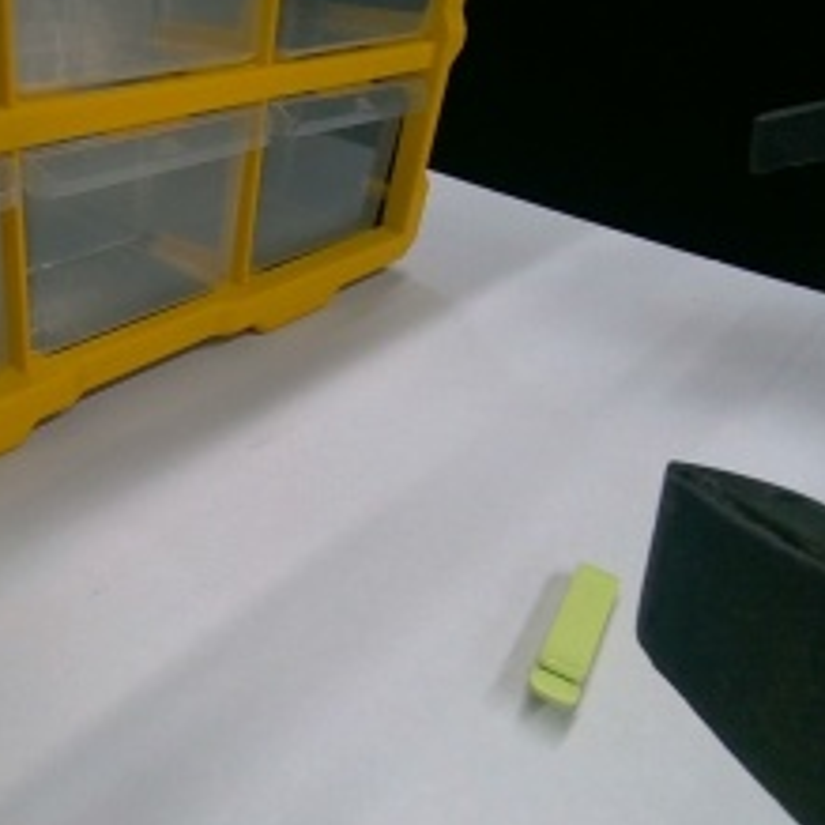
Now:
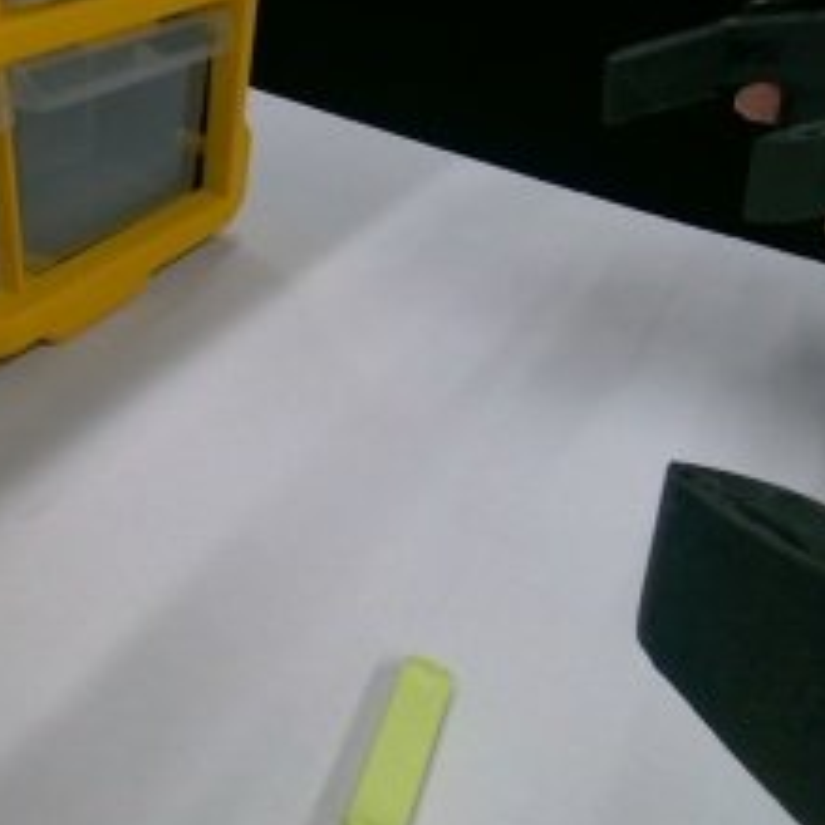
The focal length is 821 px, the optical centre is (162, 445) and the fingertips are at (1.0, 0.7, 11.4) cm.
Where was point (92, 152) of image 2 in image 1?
[285, 196]
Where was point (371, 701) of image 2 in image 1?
[549, 595]
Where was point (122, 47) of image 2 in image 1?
[347, 97]
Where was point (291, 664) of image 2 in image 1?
[479, 565]
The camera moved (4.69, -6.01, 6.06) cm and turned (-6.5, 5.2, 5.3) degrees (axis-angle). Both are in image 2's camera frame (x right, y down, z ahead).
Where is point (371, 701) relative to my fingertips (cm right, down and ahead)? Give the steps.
Match in image 1: (549, 595)
Lens distortion: small
Without the rotation = (549, 595) rotated by (6.5, -5.2, -5.3) degrees = (465, 466)
Disparity in y = 466 - 701 = -235 px
Pixels from centre = 466 - 445 = 21 px
Depth = (focal length × move down - pixels from centre × move ahead) / disparity = (821 × (-6.01) - 21 × 6.06) / (-235) = (-4934.21 - 127.26) / (-235) = -5061.47 / (-235) = 21.5 cm
Right of the camera = (x - centre x) × depth / focal length = (371 - 162) × 21.5 / 821 = 5.5 cm
Down from the camera = (y - centre y) × depth / focal length = (701 - 445) × 21.5 / 821 = 6.7 cm
From the fingertips = (right, down, depth) - fingertips = (5.5, 6.7, 21.5) - (1.0, 0.7, 11.4) = (4.5, 6.0, 10.1) cm
Is that point where the fingertips would close? no
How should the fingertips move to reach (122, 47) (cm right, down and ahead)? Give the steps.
Match in image 1: (347, 97)
Lens distortion: small
Without the rotation = (347, 97) rotated by (6.5, -5.2, -5.3) degrees = (240, -26)
Disparity in x = 240 - 122 = 118 px
Pixels from centre = 240 - 162 = 78 px
Depth = (focal length × move right - pixels from centre × move ahead) / disparity = (821 × 4.69 - 78 × 6.06) / 118 = (3850.49 - 472.68) / 118 = 3377.81 / 118 = 28.6 cm
Right of the camera = (x - centre x) × depth / focal length = (122 - 162) × 28.6 / 821 = -1.4 cm
Down from the camera = (y - centre y) × depth / focal length = (47 - 445) × 28.6 / 821 = -13.9 cm
From the fingertips = (right, down, depth) - fingertips = (-1.4, -13.9, 28.6) - (1.0, 0.7, 11.4) = (-2.4, -14.6, 17.2) cm
Is that point where the fingertips would close? no
